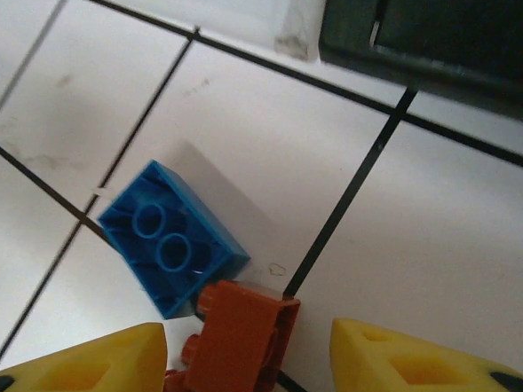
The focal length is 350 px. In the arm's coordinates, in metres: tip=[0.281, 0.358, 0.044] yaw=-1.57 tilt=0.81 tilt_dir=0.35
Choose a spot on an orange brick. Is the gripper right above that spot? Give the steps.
Orange brick: at (243, 348)
Going straight down, the gripper lands at: (248, 339)
Gap right in the image ≈ -0.002 m
Gap up in the image ≈ -0.003 m
Image right, in the arm's axes = (cos(yaw), sin(yaw)) = (cos(-1.57), sin(-1.57)) = (0.001, -1.000)
Image up, in the arm's axes = (-sin(yaw), cos(yaw)) = (1.000, 0.001)
Move = gap right × image right + gap up × image up = -0.002 × (0.001, -1.000) + (-0.003) × (1.000, 0.001) = (-0.003, 0.002) m
Target = tip + move = (0.281, 0.358) + (-0.003, 0.002) = (0.278, 0.360) m
Length of the move = √((-0.003)² + 0.002²) = 0.004 m
Lined up (within 0.02 m)? 0.004 < 0.02, so yes
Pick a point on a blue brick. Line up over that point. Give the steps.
Blue brick: at (168, 242)
Going straight down, the gripper lands at: (248, 339)
Gap right in the image ≈ -0.032 m
Gap up in the image ≈ 0.031 m
Image right, in the arm's axes = (cos(yaw), sin(yaw)) = (cos(-1.57), sin(-1.57)) = (0.001, -1.000)
Image up, in the arm's axes = (-sin(yaw), cos(yaw)) = (1.000, 0.001)
Move = gap right × image right + gap up × image up = -0.032 × (0.001, -1.000) + 0.031 × (1.000, 0.001) = (0.031, 0.032) m
Target = tip + move = (0.281, 0.358) + (0.031, 0.032) = (0.312, 0.390) m
Length of the move = √(0.031² + 0.032²) = 0.045 m
Lined up before moving (within 0.02 m)? 0.045 ≥ 0.02, so no
